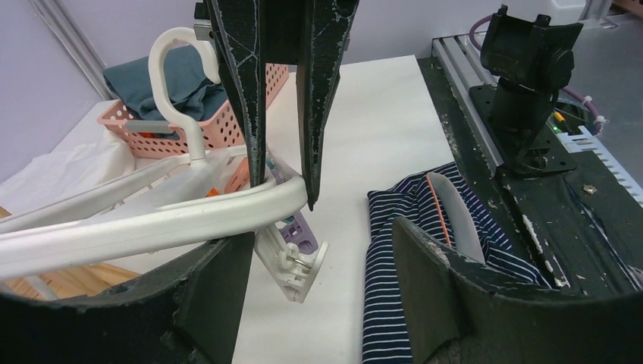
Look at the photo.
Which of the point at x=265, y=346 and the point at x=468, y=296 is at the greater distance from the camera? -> The point at x=265, y=346
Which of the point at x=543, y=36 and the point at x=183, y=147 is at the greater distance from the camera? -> The point at x=183, y=147
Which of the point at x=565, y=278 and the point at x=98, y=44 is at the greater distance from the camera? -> The point at x=98, y=44
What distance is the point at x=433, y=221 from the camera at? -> 33 cm
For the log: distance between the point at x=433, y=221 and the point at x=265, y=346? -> 20 cm
